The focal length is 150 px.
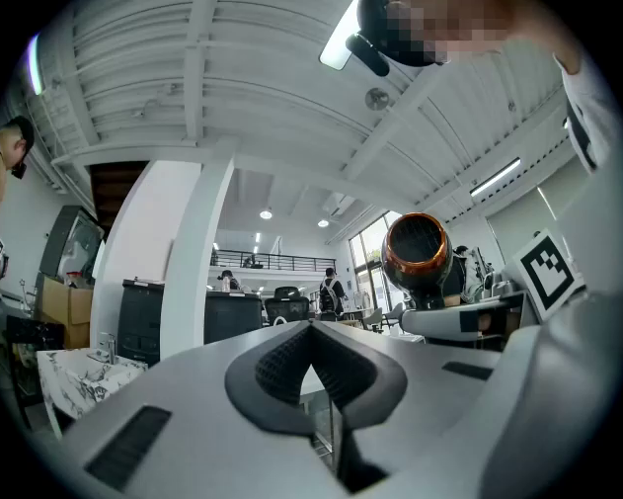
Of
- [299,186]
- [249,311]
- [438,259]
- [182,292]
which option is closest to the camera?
[438,259]

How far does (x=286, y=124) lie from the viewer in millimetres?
1339

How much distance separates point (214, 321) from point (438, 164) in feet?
11.854

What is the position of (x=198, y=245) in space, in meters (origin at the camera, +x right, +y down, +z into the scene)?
(-0.740, -0.024, 0.846)

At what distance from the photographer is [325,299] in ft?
7.902

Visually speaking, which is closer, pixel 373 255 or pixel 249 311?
pixel 249 311

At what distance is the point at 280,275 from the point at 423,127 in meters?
6.656

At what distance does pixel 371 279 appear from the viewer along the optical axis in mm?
6593

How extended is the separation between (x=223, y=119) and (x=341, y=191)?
1732 mm

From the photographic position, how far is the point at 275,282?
6593mm

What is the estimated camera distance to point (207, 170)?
3.510 feet

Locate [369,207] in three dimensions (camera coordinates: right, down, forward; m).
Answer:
(2.497, -1.818, 6.039)

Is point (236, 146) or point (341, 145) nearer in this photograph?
point (236, 146)

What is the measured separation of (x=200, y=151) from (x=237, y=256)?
6.107m

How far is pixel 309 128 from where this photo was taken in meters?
1.412

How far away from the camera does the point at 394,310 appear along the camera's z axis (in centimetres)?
266.4

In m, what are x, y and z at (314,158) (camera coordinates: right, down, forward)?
(0.041, -1.196, 1.783)

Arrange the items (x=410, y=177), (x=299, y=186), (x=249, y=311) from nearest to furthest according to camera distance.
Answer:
(x=249, y=311)
(x=410, y=177)
(x=299, y=186)

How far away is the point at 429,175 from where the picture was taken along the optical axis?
2.049m

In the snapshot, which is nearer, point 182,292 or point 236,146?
point 182,292

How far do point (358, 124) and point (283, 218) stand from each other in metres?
6.687

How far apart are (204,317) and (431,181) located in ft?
12.430

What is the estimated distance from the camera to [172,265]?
0.725 meters
